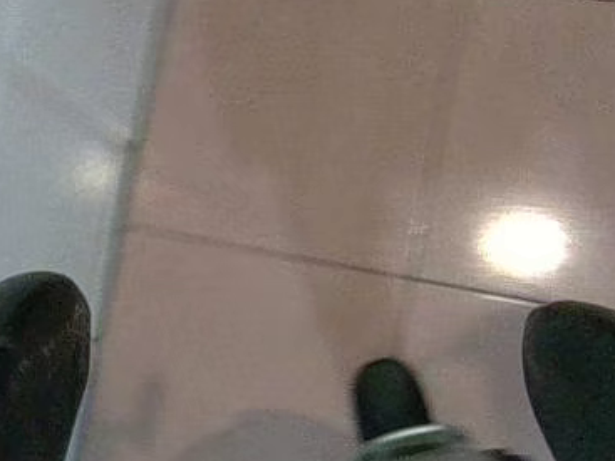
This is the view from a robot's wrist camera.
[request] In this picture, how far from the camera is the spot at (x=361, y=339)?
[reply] Approx. 66.8 cm.
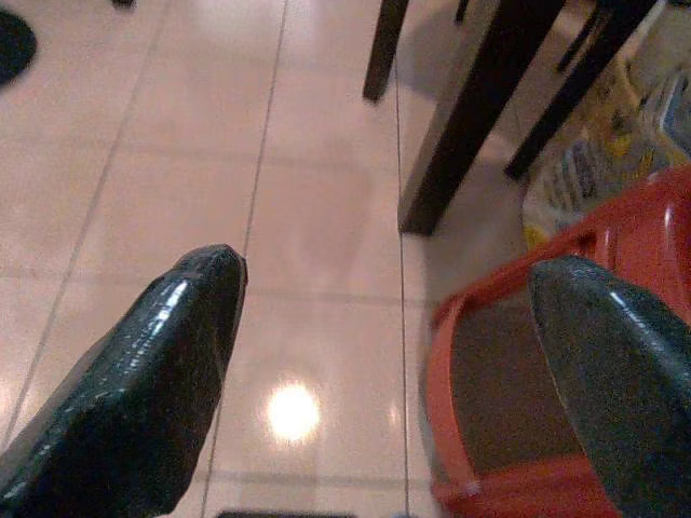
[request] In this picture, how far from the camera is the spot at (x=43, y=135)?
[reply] Approx. 90.3 cm.
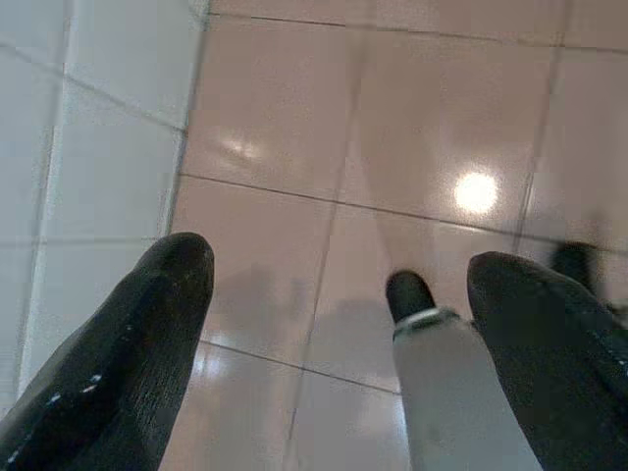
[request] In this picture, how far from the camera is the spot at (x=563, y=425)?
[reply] Approx. 6.9 cm.
